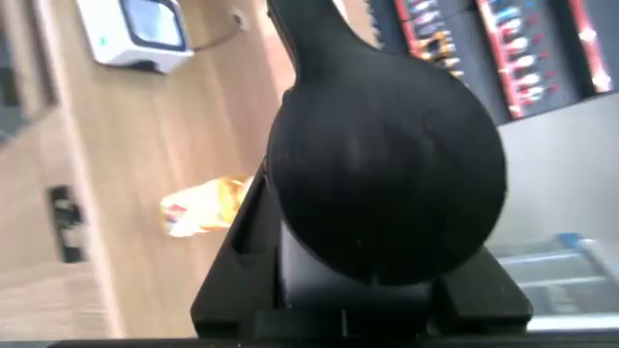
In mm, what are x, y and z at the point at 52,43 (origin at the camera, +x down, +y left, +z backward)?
(-158, 311, -387)

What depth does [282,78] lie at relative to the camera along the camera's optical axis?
785mm

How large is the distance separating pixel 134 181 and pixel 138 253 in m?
0.095

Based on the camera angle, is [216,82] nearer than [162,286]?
No

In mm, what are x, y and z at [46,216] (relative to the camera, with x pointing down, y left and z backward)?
(65, 374, -453)

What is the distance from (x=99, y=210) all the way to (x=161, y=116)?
170 mm

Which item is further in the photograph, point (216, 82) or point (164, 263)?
point (216, 82)

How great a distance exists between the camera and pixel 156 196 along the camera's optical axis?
1.437ft

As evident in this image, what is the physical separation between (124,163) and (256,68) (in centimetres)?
44.9

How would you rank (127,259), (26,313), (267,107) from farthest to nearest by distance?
(267,107), (26,313), (127,259)

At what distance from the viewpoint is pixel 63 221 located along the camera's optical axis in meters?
0.404

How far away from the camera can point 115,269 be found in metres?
0.370

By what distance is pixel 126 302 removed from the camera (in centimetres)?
36.9

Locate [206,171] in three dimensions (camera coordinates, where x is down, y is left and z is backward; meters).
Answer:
(0.000, 0.167, -0.528)

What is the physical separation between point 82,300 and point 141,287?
4.11 inches

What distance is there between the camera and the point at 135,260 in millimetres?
391

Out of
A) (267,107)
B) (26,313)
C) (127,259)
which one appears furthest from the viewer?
(267,107)

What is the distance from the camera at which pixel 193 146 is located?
0.520 meters

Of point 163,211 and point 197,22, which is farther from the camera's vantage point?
point 197,22

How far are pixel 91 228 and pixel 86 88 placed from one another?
0.176 metres

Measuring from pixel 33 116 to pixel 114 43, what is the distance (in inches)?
6.83

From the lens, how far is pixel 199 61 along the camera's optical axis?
1.943ft

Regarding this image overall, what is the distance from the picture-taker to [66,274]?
43.3cm
